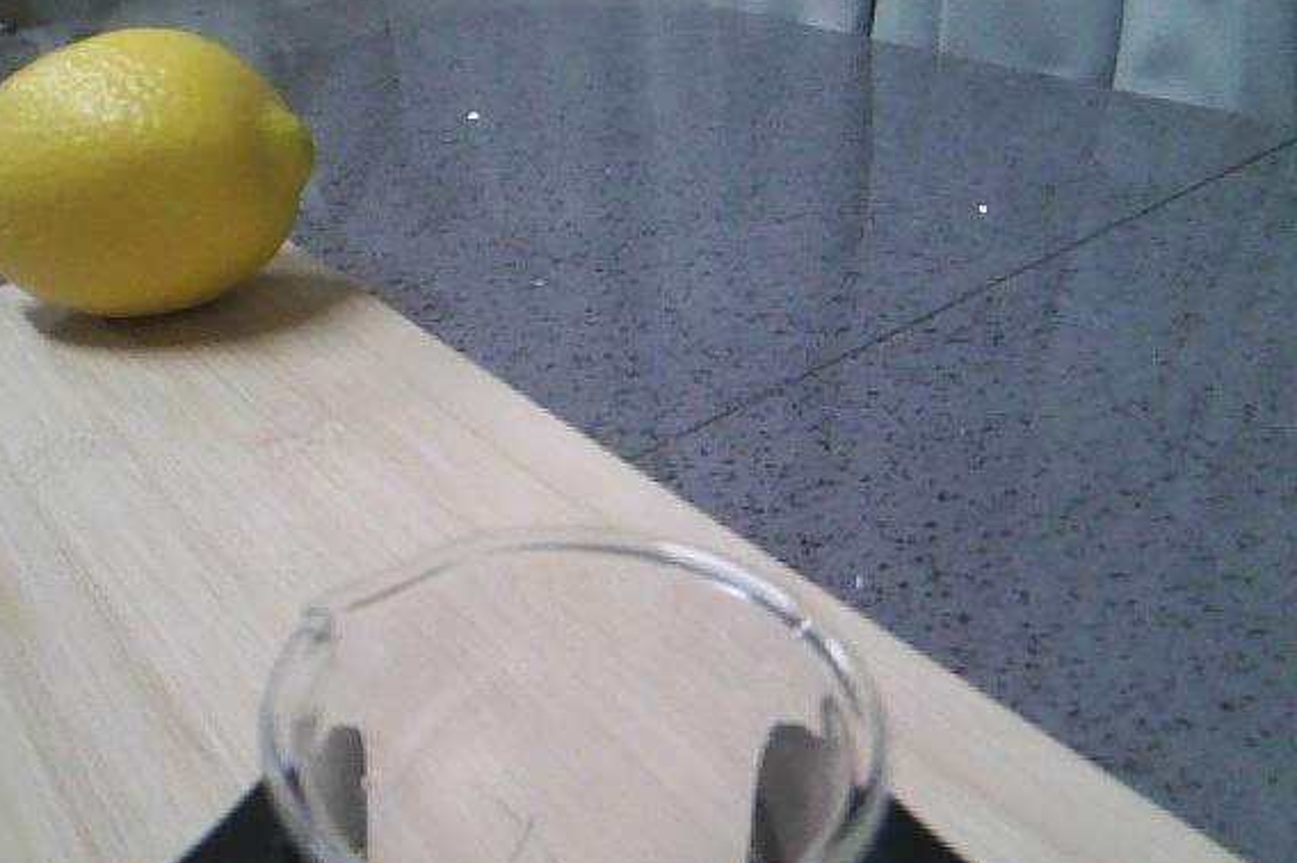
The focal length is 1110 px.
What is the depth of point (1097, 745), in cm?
17.8
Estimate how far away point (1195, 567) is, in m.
0.212
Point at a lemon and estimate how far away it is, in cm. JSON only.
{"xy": [133, 170], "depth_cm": 24.6}
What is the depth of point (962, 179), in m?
0.381
